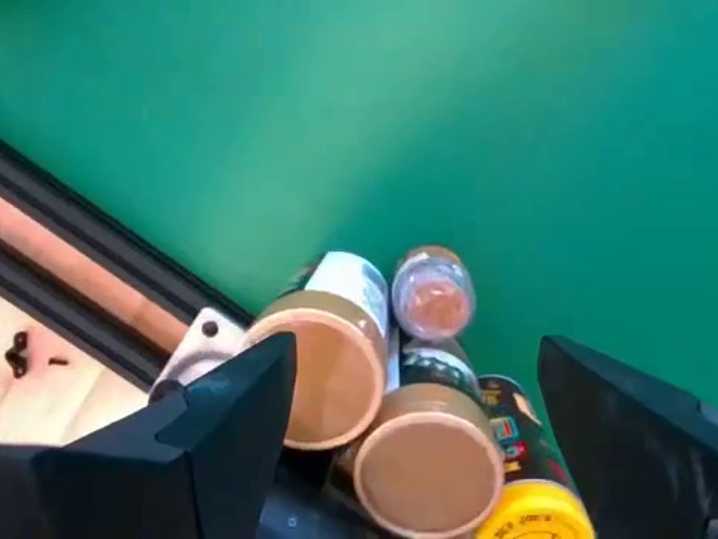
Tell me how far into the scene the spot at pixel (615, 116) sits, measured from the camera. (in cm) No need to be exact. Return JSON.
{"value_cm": 25}

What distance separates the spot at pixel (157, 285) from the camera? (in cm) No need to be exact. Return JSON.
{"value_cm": 28}

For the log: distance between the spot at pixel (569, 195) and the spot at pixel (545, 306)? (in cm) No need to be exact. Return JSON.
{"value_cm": 6}

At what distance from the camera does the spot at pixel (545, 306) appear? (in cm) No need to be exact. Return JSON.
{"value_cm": 28}

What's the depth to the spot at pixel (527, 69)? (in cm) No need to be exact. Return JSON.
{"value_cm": 25}

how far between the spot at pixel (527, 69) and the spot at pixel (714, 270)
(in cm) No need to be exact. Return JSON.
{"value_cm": 15}

